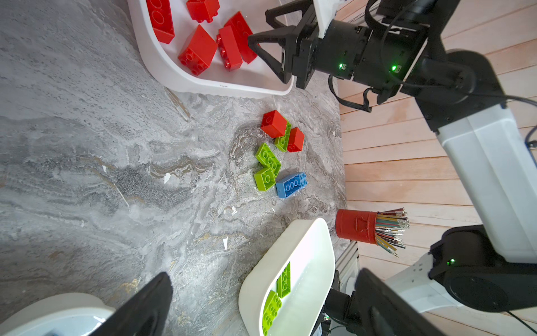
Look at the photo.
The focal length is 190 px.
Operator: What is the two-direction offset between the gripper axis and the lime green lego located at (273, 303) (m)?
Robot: Right 0.022 m, down 0.265 m.
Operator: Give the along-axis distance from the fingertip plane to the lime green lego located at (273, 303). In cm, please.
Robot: 14.6 cm.
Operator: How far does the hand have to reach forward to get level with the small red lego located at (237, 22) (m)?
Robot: 0.310 m.
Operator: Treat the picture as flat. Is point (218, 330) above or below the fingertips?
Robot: Below.
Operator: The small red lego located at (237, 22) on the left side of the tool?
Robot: Yes.
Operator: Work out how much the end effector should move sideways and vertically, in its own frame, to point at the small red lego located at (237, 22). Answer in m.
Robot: Left 0.035 m, up 0.155 m.
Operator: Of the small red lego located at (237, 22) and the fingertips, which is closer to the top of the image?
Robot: The small red lego located at (237, 22).
